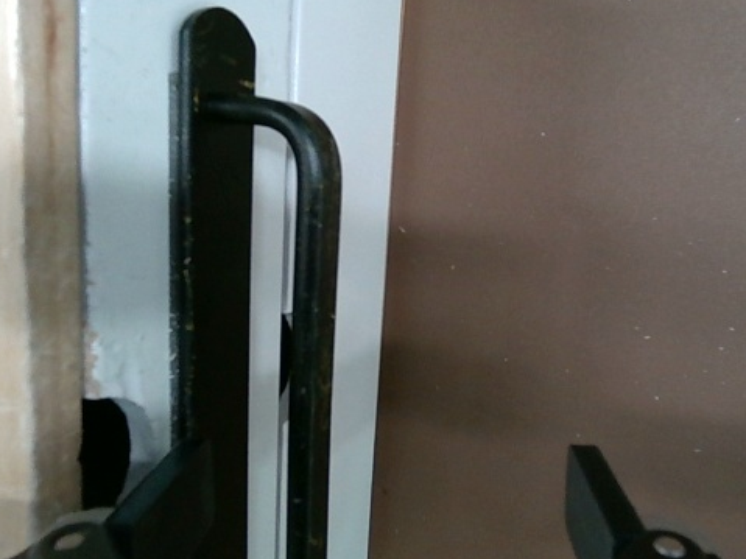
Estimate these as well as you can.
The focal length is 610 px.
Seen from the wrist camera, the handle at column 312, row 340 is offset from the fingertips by 0.7 inches left.
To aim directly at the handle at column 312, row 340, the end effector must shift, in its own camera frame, up.
